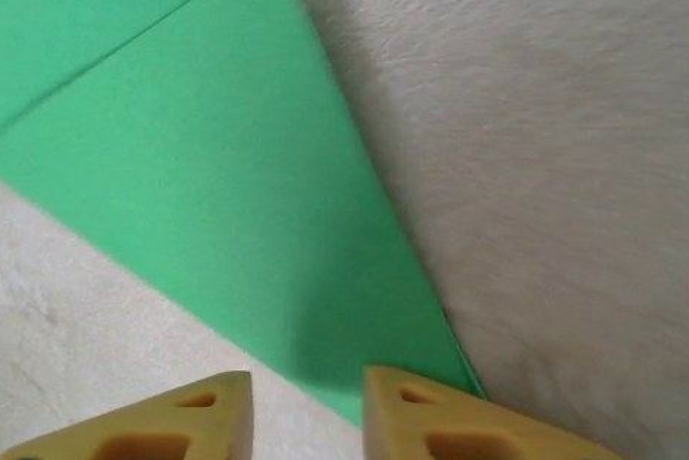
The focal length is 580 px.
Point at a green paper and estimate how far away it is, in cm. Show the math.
Position in the image: (203, 156)
Endpoints: (122, 49), (361, 416)
Size in the image = √((361 − 122)² + (416 − 49)²) = 438 px
Real size ≈ 7.4 cm
Distance = focal length × real size ÷ size in the image = 580 × 7.4 ÷ 438 = 9.8 cm
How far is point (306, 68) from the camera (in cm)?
7.9
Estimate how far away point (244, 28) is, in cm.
8.2
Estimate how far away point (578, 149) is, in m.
0.06
